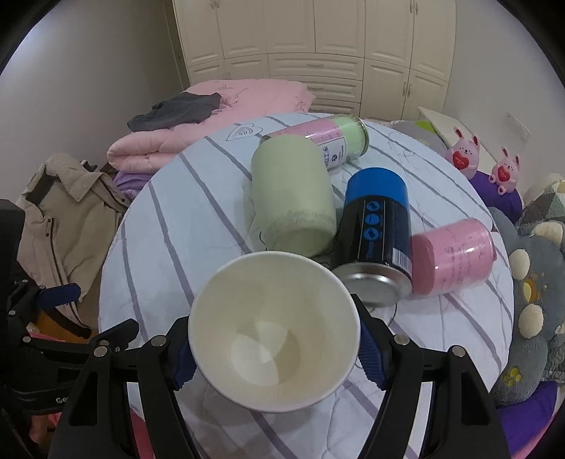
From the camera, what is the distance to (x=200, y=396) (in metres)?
0.129

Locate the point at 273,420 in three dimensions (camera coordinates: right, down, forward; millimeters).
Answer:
(-4, 128, 118)

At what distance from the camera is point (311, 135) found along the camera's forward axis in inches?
8.76

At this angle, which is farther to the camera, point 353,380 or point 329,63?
point 329,63

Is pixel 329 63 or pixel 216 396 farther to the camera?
pixel 329 63

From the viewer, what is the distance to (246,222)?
0.759 feet

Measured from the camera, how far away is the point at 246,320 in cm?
11.8

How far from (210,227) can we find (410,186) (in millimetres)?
260

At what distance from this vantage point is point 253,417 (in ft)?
0.393

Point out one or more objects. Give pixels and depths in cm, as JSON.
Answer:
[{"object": "blue-and-black can", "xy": [374, 233], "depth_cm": 13.8}, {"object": "pink cylinder", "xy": [455, 254], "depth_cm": 12.6}, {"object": "white paper cup", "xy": [273, 332], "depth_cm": 11.7}, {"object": "pale green cup", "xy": [293, 198], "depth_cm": 16.6}, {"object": "pink-and-green can", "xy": [332, 141], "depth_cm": 22.9}]

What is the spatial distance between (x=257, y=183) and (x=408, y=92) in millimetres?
1996

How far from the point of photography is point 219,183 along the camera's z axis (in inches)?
10.81

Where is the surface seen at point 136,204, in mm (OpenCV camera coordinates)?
(-213, -57, 274)

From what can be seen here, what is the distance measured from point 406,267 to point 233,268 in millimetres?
108

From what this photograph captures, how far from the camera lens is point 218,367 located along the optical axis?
85mm

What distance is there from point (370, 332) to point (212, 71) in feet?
7.356

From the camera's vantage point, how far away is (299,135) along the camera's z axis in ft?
0.653

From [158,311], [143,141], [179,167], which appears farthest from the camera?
[143,141]
